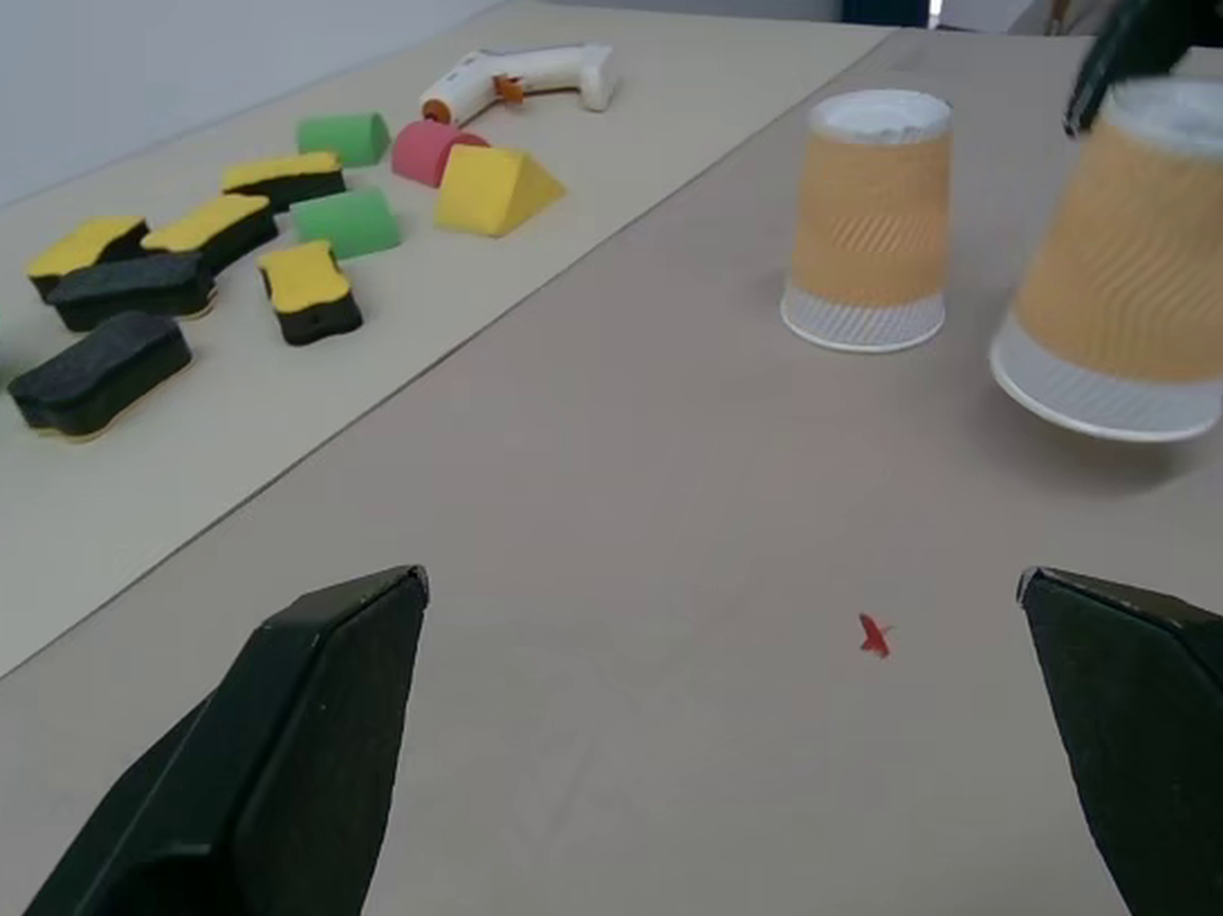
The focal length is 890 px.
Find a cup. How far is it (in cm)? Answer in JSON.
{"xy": [869, 252], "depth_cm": 33.6}
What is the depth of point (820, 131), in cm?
32.9
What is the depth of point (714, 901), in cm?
19.7
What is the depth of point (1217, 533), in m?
0.27
